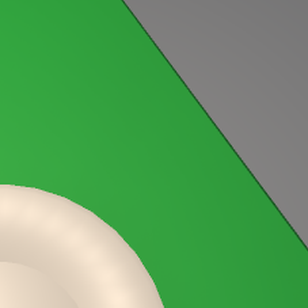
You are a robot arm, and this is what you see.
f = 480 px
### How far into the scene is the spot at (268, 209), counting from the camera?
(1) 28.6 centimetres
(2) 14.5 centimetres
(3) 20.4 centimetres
1

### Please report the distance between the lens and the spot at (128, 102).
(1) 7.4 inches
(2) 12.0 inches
2

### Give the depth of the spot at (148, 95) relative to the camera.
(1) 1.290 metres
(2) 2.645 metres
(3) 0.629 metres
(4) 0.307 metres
4

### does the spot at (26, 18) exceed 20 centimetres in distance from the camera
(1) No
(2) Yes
2

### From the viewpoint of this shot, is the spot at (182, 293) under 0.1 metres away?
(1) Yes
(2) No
2

